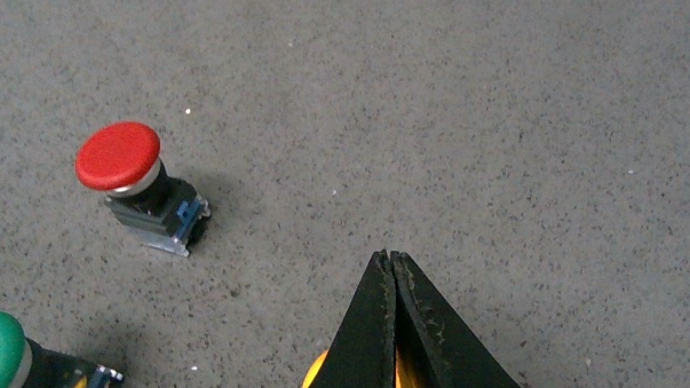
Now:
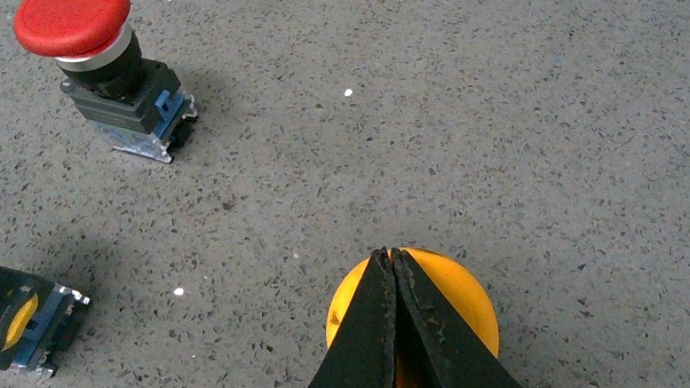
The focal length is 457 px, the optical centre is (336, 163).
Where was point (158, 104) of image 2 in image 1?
[179, 213]
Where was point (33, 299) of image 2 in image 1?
[83, 379]
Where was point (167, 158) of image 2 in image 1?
[185, 252]
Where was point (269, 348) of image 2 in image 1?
out of view
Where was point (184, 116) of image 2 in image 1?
[200, 216]
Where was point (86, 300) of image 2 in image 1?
[119, 376]
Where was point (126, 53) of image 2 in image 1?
[156, 180]
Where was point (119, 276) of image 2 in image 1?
[146, 355]
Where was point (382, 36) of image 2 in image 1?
[363, 141]
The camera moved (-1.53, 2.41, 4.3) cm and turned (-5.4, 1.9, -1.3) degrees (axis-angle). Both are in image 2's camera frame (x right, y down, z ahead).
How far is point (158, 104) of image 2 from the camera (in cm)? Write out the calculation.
Same point in image 1: (179, 213)
Lens distortion: small
Without the rotation = (179, 213) rotated by (5.4, -1.9, 1.3) degrees = (162, 166)
Parallax in y = 166 − 104 = 62 px
Pixels from centre = 166 − 163 = 3 px
Depth = (focal length × move down − pixels from centre × move ahead) / parallax = (457 × 2.41 − 3 × 4.3) / 62 = (1101.37 − 12.9) / 62 = 1088.47 / 62 = 17.6 cm
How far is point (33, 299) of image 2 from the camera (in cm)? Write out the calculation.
Same point in image 1: (83, 379)
Lens distortion: small
Without the rotation = (83, 379) rotated by (5.4, -1.9, 1.3) degrees = (69, 326)
Parallax in x = 69 − 33 = 36 px
Pixels from centre = 69 − 336 = -267 px
Depth = (focal length × move right − pixels from centre × move ahead) / parallax = (457 × (-1.53) − (-267) × 4.3) / 36 = (-699.21 − (-1148.1)) / 36 = 448.89 / 36 = 12.5 cm
